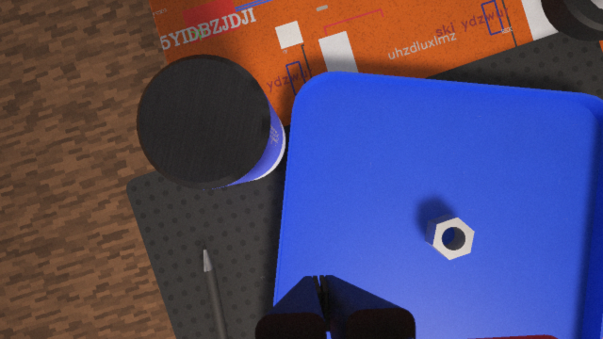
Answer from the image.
<question>Estimate the camera's range to the can at pixel <208, 123>. Give it in centimetres.</question>
<answer>14.4</answer>
<question>Camera-to-spot at <438, 194> range in centimetres?</question>
<answer>24.8</answer>
<question>From the camera, how far is the nut at pixel <459, 238> in centimetres?</question>
<answer>24.0</answer>
<question>the depth at the spot at <325, 272> in centimetres?</question>
<answer>25.0</answer>
<question>Of the two, the tray at pixel <463, 168> and the spot at <91, 34>, which one is farther back?</question>
<answer>spot at <91, 34></answer>
<question>Tell me the distance from the viewpoint to the spot at <382, 290>. Give it in centimetres.</question>
<answer>24.9</answer>
